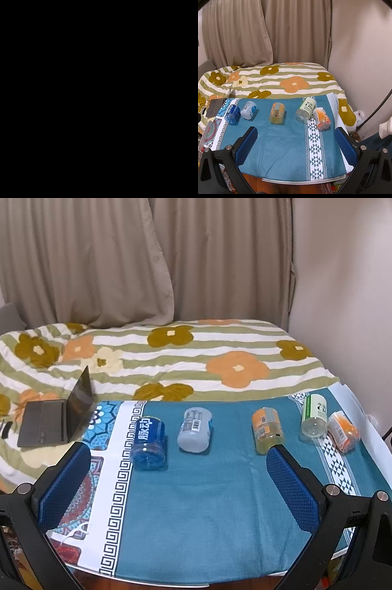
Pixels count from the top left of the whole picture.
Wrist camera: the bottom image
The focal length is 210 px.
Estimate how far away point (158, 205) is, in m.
0.914
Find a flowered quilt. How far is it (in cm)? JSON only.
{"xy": [164, 360], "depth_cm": 100.6}
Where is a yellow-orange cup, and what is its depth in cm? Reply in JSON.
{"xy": [268, 430], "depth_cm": 35.7}
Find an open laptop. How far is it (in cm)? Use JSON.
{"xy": [56, 415], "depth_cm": 76.3}
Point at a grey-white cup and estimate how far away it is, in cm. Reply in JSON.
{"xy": [195, 430], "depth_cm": 37.0}
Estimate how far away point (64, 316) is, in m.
1.354
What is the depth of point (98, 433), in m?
0.444
